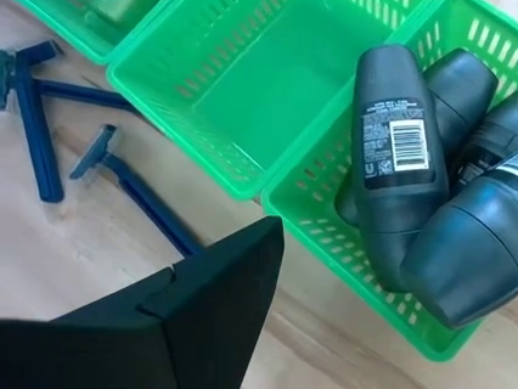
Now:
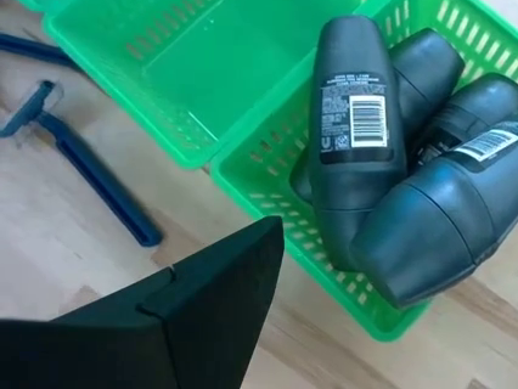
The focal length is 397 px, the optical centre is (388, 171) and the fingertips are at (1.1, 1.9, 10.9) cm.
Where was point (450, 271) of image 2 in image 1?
[502, 290]
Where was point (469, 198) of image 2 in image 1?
[516, 216]
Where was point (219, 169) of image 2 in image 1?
[269, 199]
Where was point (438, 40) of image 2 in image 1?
[470, 60]
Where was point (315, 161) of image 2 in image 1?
[360, 186]
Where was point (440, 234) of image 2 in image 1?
[489, 252]
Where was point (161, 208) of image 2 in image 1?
[214, 237]
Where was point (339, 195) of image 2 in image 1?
[386, 218]
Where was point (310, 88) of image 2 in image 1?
[351, 116]
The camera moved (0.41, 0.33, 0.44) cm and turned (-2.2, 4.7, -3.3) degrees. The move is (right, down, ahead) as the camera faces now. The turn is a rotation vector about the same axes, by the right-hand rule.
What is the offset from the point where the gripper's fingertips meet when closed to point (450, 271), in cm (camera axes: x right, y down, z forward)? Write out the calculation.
Match in image 1: (502, 290)
Lens distortion: small
Without the rotation = (502, 290) rotated by (2.2, -4.7, 3.3) degrees = (460, 277)
Shift in x = 460 − 450 = 10 px
Pixels from centre = 460 − 388 = 72 px
Depth = (focal length × move right − pixels from centre × move ahead) ÷ shift = (397 × 0.41 − 72 × 0.44) ÷ 10 = (162.77 − 31.68) ÷ 10 = 131.09 ÷ 10 = 13.1 cm
Right of the camera = (x − centre x) × depth ÷ focal length = (450 − 388) × 13.1 ÷ 397 = 2.0 cm
Down from the camera = (y − centre y) × depth ÷ focal length = (271 − 171) × 13.1 ÷ 397 = 3.3 cm
From the fingertips = (right, down, depth) − fingertips = (2.0, 3.3, 13.1) − (1.1, 1.9, 10.9) = (0.9, 1.4, 2.2) cm
Is that point where the fingertips would close? no
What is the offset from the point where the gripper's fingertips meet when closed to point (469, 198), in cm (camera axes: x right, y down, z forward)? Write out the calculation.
Match in image 1: (516, 216)
Lens distortion: small
Without the rotation = (516, 216) rotated by (2.2, -4.7, 3.3) degrees = (478, 206)
Shift in x = 478 − 469 = 9 px, too small to triangulate
Depth ≈ 14.0 cm
Right of the camera = (x − centre x) × depth ÷ focal length = (469 − 388) × 14.0 ÷ 397 = 2.9 cm
Down from the camera = (y − centre y) × depth ÷ focal length = (198 − 171) × 14.0 ÷ 397 = 1.0 cm
From the fingertips = (right, down, depth) − fingertips = (2.9, 1.0, 14.0) − (1.1, 1.9, 10.9) = (1.8, -0.9, 3.1) cm
Is that point where the fingertips would close? no
